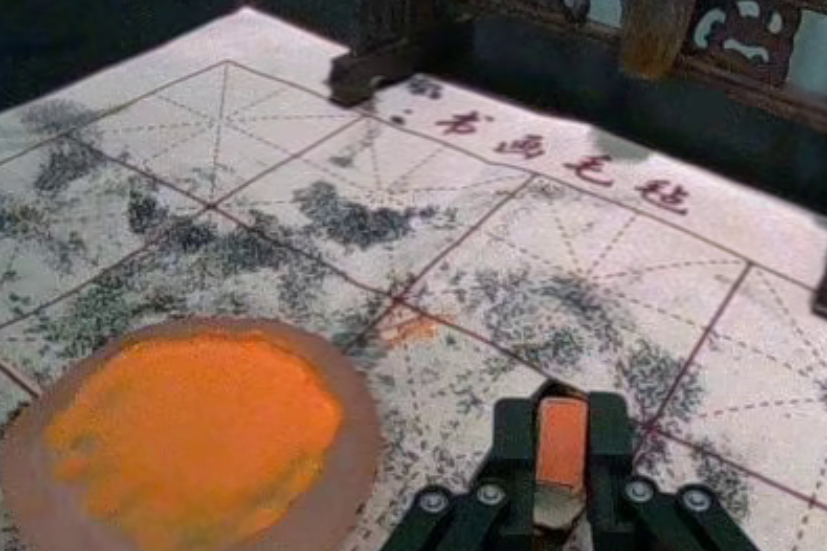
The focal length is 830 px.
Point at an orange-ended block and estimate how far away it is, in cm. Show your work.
Position in the image: (562, 417)
Edges: (560, 484), (563, 398)
Size in pixels = √((563 - 560)² + (484 - 398)²) = 86 px
Physical size ≈ 1.6 cm
Depth = focal length · physical size / size in pixels = 830 · 1.6 / 86 = 15.4 cm
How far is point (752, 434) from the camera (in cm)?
25.5
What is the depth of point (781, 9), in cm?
31.8
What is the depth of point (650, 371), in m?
0.276
